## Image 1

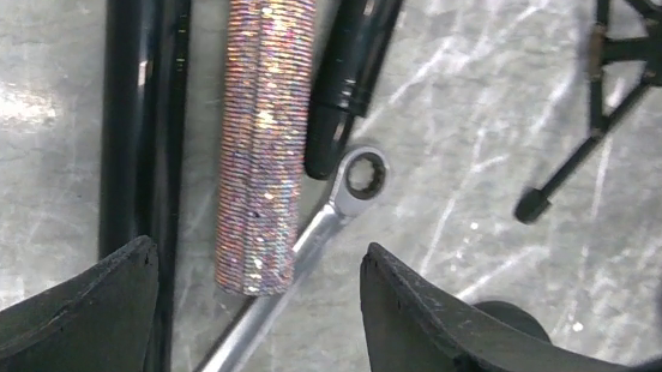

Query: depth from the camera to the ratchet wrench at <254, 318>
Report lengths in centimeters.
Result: About 27.7 cm.
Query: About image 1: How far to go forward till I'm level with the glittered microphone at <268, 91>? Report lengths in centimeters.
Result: About 9.4 cm.
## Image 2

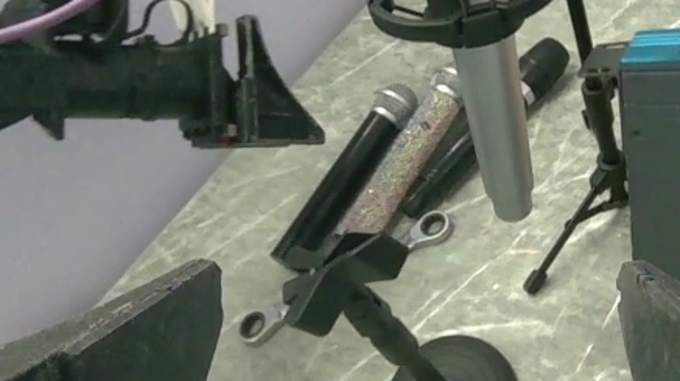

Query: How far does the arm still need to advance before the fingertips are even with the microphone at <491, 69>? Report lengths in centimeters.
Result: About 18.9 cm.
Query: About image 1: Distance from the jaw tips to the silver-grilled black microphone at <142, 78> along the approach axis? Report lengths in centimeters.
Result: About 8.1 cm.
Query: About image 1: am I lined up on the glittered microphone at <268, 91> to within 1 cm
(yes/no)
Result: No.
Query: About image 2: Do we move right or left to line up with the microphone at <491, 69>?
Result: Right.
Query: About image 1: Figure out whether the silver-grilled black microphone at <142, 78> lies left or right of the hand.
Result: Left.
